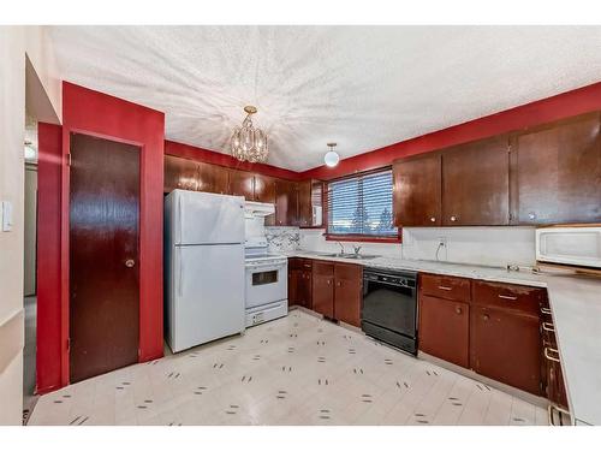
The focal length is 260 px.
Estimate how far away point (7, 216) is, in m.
0.982
